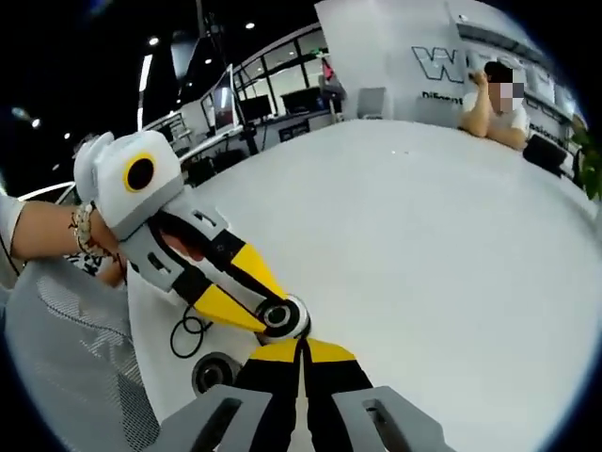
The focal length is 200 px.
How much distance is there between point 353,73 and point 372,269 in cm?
259.9

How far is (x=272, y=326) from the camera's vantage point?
4.92 inches

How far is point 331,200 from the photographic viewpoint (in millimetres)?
277

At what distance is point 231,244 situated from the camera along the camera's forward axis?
5.44 inches

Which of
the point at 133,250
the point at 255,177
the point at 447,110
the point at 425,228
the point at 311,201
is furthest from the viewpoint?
the point at 447,110

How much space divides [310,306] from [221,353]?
8.0cm

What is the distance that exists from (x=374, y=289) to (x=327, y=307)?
42 millimetres

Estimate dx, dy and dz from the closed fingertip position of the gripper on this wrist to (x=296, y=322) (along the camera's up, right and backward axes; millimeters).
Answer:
(7, -8, 1)

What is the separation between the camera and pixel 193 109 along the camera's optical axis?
3.785 metres

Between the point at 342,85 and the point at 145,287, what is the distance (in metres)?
2.686

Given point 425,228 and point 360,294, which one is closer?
point 360,294

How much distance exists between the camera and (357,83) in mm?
1764

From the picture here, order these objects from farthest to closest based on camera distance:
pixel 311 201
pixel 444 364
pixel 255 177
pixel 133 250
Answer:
pixel 255 177
pixel 311 201
pixel 133 250
pixel 444 364

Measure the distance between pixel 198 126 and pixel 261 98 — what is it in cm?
294.7

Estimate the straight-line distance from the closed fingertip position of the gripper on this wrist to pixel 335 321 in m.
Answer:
0.025

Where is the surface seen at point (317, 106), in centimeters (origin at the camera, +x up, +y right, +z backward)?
(178.4, 19.3, -222.5)

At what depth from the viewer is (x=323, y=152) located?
487mm

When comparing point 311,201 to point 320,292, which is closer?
point 320,292

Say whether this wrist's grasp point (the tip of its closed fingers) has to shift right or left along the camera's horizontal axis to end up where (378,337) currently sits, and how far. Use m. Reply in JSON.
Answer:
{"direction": "right", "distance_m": 0.049}

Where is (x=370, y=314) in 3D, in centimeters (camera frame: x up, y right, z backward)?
(-5.5, 5.1, -13.7)

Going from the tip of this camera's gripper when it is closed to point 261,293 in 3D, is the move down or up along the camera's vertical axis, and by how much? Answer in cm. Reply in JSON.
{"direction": "up", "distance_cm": 2.3}

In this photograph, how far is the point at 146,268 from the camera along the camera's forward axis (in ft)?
0.355

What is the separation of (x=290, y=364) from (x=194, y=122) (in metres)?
5.759

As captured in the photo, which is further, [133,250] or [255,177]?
[255,177]

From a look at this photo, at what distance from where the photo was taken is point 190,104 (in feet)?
12.013

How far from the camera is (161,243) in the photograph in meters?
0.125

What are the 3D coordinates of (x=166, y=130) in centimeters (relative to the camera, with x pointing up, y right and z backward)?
(200.1, -247.4, -257.9)
